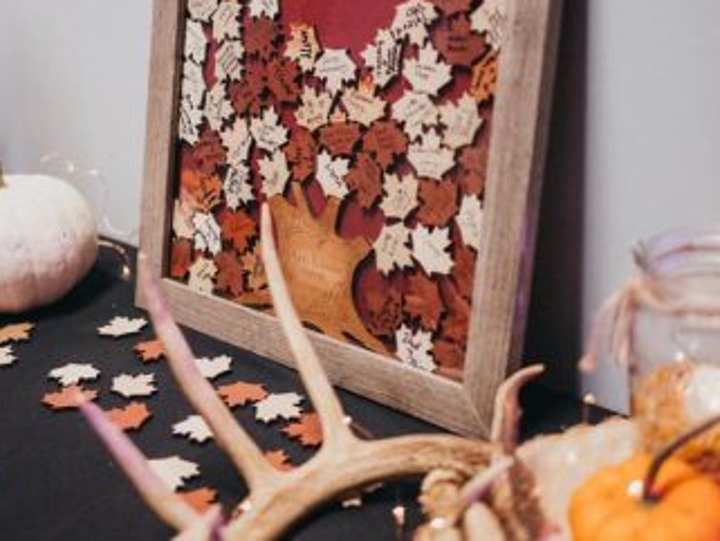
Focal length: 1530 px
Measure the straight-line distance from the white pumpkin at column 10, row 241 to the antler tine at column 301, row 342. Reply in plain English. Just about 297 mm.
